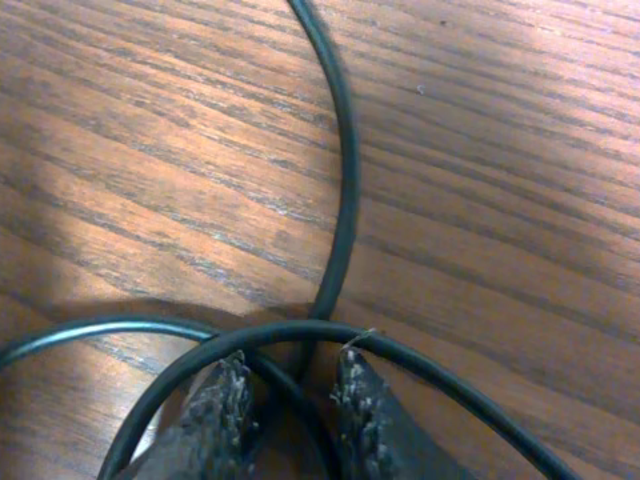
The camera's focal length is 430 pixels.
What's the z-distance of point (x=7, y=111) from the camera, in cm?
11.3
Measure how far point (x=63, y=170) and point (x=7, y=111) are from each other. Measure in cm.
2.5
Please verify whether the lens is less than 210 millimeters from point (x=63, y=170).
Yes.
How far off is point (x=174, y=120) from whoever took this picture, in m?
0.116
